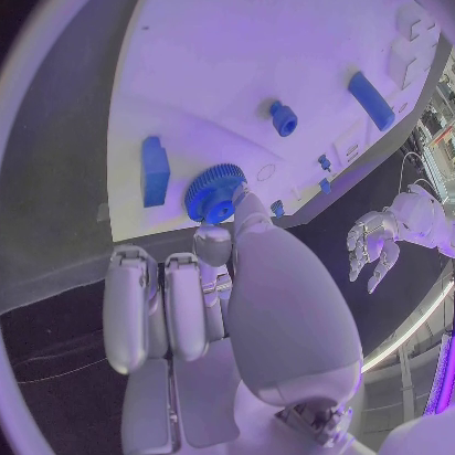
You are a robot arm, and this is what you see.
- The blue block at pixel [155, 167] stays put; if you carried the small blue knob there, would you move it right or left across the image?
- left
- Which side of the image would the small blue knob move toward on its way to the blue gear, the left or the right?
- left
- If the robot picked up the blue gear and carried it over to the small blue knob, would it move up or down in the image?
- up
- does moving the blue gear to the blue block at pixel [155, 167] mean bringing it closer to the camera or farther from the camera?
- closer
